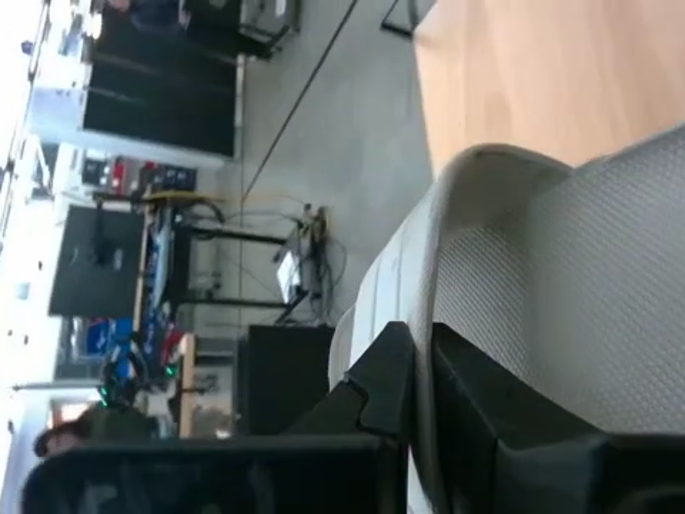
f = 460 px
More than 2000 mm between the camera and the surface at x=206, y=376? yep
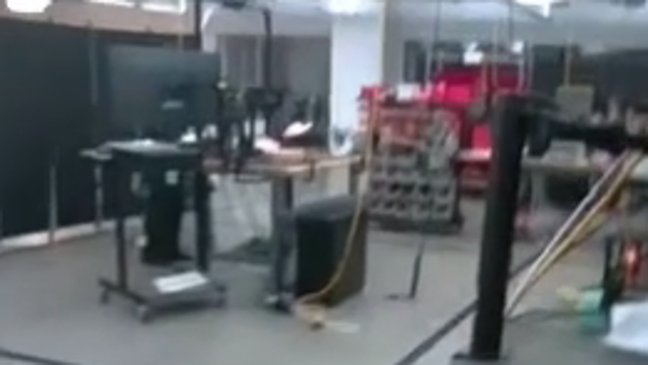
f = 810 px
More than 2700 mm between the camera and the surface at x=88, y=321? yep
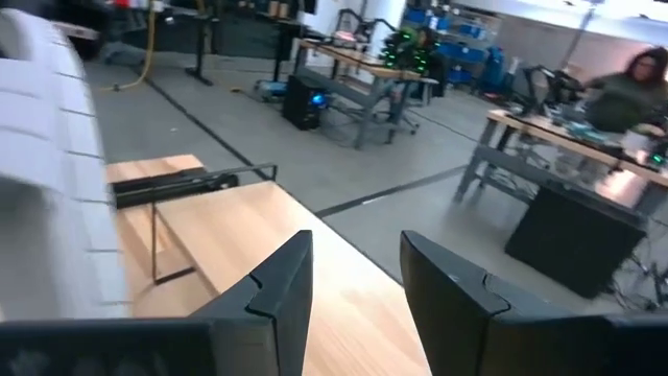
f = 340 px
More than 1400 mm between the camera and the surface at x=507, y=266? yep
